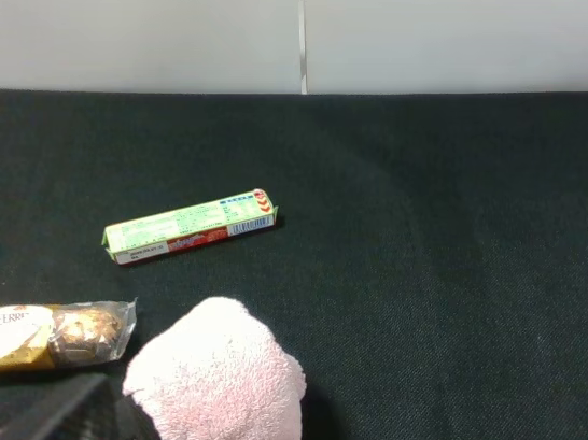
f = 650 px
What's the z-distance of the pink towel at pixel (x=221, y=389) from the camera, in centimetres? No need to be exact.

35 cm

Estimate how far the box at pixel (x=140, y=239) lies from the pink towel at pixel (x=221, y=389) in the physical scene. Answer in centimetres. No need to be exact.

20 cm

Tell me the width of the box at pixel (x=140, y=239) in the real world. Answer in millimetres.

32 mm

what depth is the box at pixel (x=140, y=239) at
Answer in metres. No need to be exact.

0.50 m

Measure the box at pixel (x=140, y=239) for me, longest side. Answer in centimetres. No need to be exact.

13 cm

